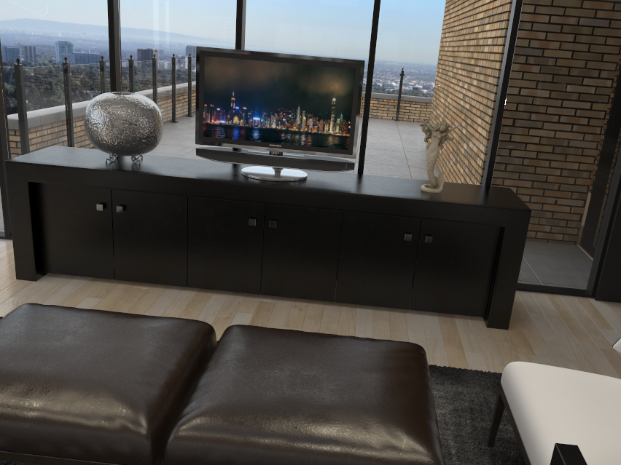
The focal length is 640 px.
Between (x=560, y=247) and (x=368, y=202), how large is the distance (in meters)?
1.62

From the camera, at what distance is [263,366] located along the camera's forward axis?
2.15m

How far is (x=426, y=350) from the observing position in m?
3.46

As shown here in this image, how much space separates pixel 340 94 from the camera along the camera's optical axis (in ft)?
12.6

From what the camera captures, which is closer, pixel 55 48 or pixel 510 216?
pixel 510 216

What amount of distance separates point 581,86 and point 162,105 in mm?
2740

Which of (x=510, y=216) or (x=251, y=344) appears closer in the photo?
(x=251, y=344)

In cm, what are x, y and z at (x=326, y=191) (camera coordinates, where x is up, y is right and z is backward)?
(23, 9, -369)

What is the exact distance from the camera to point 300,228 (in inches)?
152

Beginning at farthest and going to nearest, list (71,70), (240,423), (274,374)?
(71,70)
(274,374)
(240,423)

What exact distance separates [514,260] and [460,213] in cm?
42

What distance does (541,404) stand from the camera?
6.94 ft

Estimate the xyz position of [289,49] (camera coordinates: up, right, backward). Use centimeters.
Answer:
(118, -13, -427)

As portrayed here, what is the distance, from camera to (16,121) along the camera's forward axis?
15.0ft

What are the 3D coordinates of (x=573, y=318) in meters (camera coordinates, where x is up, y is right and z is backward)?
(-0.55, 1.69, -4.06)

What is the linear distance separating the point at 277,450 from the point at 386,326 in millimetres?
2006

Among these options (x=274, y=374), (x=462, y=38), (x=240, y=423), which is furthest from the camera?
(x=462, y=38)

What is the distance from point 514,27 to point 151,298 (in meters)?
2.77

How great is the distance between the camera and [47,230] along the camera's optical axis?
4.01m

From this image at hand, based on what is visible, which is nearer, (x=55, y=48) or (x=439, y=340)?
(x=439, y=340)

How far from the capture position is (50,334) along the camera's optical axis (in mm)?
2274

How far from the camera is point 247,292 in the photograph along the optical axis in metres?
3.99

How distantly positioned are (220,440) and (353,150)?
2417 millimetres
